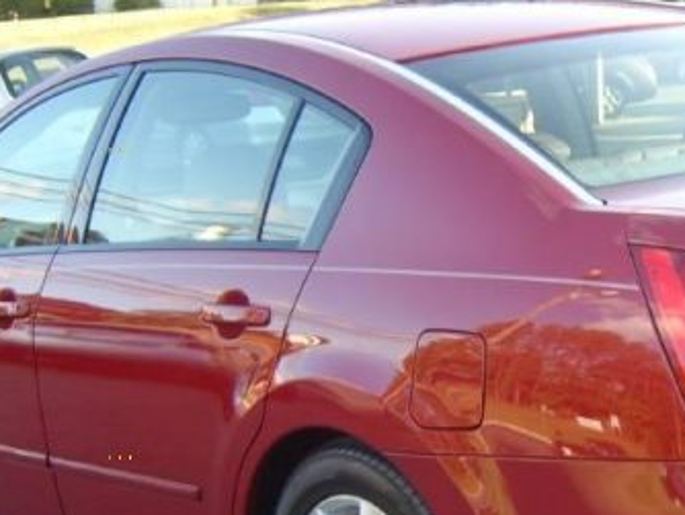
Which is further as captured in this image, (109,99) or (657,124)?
(109,99)

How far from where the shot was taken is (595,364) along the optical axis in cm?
317

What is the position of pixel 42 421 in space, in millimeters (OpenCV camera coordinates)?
(-775, 427, 4647)

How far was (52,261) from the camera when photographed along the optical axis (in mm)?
4678

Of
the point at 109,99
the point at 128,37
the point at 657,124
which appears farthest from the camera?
the point at 128,37

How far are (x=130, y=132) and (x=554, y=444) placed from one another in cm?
180

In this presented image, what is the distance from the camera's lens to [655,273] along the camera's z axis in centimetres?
314

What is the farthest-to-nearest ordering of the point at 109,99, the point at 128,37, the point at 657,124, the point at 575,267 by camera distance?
the point at 128,37 > the point at 109,99 > the point at 657,124 > the point at 575,267

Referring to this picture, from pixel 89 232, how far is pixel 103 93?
404mm

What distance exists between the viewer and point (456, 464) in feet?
11.1

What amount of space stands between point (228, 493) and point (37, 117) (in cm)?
155

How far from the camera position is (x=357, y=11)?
4559 millimetres

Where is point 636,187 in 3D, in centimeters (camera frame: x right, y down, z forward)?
(59, -14, 352)

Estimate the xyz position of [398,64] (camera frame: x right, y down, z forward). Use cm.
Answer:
(13, -43, 398)

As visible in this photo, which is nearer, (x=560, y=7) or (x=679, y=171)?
(x=679, y=171)

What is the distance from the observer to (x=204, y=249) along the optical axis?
13.7 ft

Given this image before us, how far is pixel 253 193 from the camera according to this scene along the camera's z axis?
13.5 ft

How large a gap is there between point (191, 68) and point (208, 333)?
0.78m

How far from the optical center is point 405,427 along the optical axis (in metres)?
3.46

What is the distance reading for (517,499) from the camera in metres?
3.28

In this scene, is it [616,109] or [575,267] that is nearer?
[575,267]

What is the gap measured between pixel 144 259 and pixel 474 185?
109 centimetres

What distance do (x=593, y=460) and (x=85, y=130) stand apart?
2120 mm
